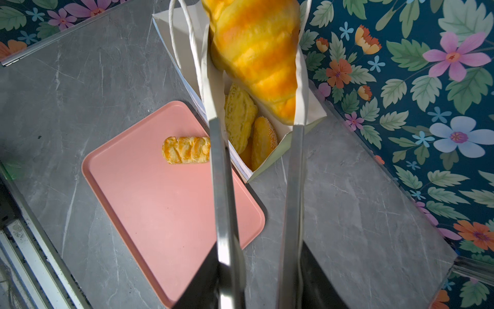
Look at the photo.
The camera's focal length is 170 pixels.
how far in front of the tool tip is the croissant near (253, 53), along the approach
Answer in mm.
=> 54
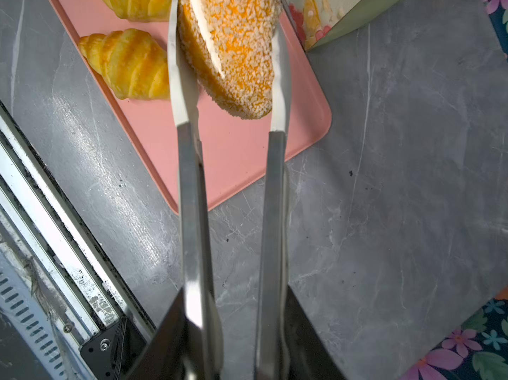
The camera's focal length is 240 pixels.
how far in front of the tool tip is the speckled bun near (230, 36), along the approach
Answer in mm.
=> 60
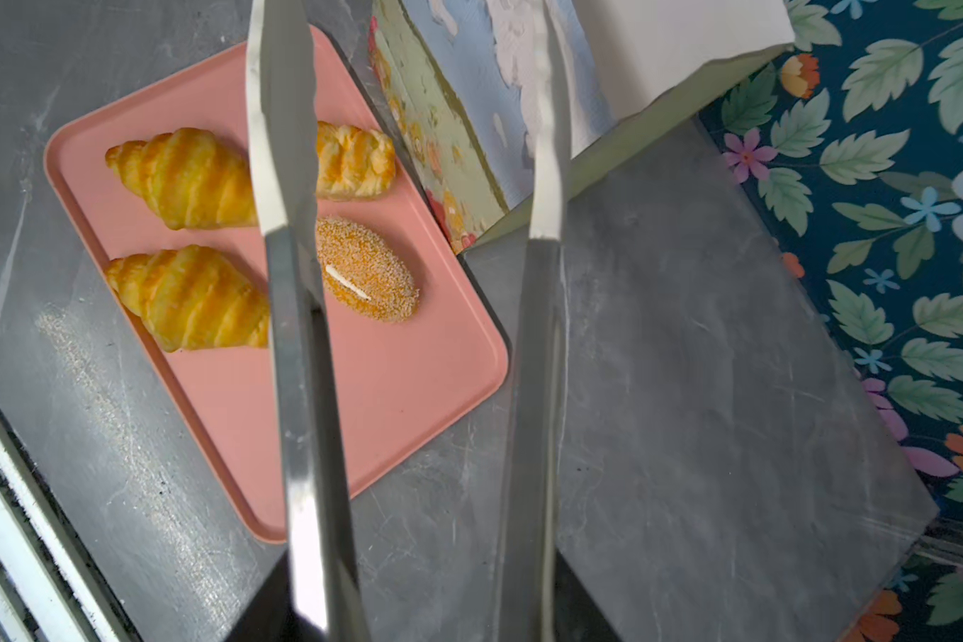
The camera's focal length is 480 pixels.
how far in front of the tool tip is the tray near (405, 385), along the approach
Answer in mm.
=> 296
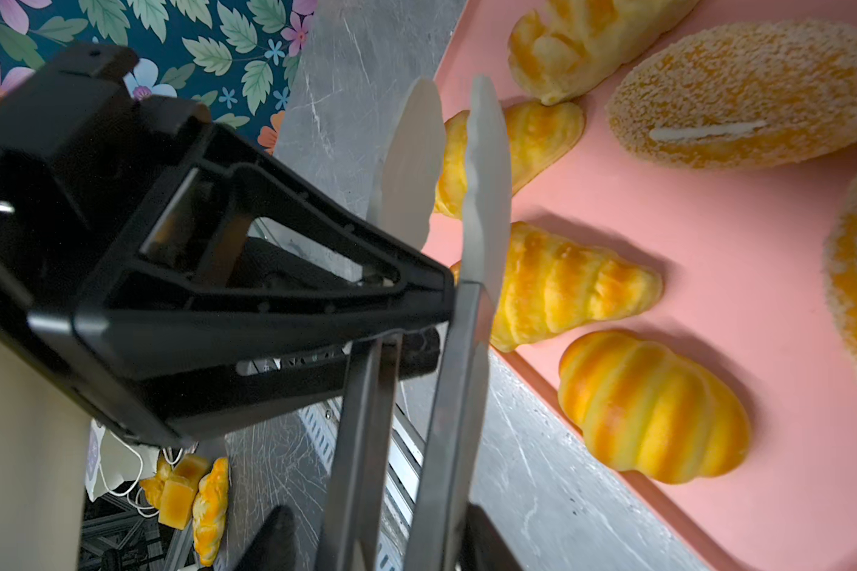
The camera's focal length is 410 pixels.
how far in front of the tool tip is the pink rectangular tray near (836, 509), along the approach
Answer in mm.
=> 58
